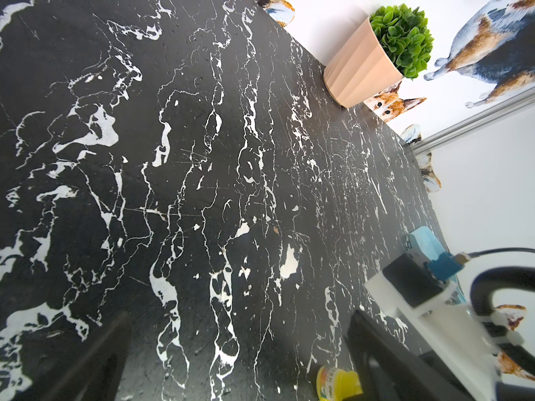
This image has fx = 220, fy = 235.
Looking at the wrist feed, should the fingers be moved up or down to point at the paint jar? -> down
